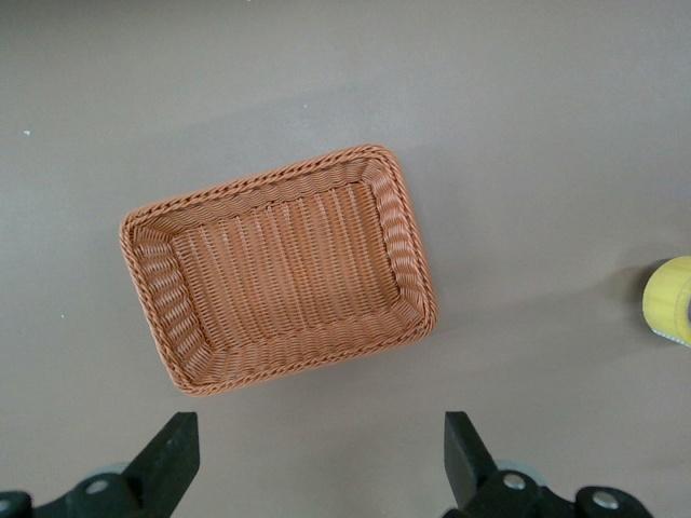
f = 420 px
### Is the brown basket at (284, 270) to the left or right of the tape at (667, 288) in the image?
left

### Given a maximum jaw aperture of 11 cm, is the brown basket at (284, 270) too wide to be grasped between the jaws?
yes

